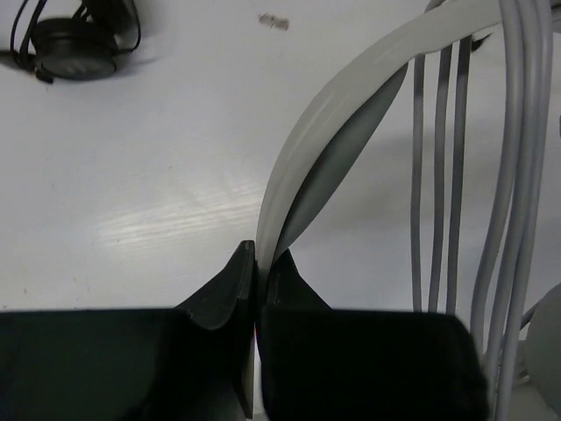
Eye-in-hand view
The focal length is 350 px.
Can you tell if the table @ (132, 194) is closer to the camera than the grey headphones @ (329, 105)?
no
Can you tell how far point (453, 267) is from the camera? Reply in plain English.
In this image, the depth of point (453, 267) is roughly 0.342 m.
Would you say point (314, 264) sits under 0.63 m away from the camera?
yes
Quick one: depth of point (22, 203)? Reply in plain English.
Judging by eye, point (22, 203) is 0.343 m from the camera.
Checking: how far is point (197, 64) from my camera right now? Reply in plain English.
Looking through the camera, point (197, 64) is about 0.345 m away.
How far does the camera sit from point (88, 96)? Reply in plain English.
Judging by eye, point (88, 96) is 0.344 m from the camera.
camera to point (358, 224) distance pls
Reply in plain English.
From where the picture was taken, point (358, 224) is about 0.346 m away.
